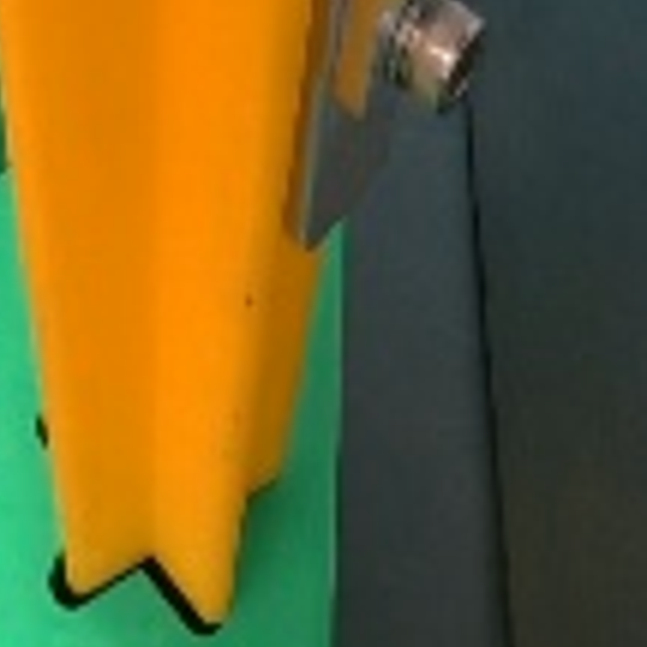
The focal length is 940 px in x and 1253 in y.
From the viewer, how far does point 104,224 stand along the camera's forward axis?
0.411 feet

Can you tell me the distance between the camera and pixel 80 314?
0.444ft

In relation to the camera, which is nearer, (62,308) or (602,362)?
(62,308)

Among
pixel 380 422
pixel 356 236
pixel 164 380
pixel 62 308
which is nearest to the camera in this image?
pixel 62 308

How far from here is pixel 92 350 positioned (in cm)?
14.4

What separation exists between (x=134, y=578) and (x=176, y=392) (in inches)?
2.41

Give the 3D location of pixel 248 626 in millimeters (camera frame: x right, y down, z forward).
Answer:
(-17, 50, 207)

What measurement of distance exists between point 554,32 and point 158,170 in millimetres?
237

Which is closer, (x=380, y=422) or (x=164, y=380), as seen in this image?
(x=164, y=380)

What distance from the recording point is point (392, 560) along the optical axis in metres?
0.274

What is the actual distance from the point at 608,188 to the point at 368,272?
0.075 m

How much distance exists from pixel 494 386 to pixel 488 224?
46 mm

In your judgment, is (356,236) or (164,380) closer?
(164,380)

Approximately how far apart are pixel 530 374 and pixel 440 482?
36 millimetres

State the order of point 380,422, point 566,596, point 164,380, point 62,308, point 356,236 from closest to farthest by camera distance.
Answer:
point 62,308, point 164,380, point 566,596, point 380,422, point 356,236

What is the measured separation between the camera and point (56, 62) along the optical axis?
0.103 metres

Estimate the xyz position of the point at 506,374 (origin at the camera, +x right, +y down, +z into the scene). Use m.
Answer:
(0.054, 0.011, 0.296)

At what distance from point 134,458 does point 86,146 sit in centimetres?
6.7

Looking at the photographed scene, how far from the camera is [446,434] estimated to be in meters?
0.294

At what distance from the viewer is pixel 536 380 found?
11.32 inches

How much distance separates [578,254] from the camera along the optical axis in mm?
293

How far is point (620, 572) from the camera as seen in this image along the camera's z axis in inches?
9.88

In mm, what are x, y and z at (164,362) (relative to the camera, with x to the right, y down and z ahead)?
(-26, 5, 154)
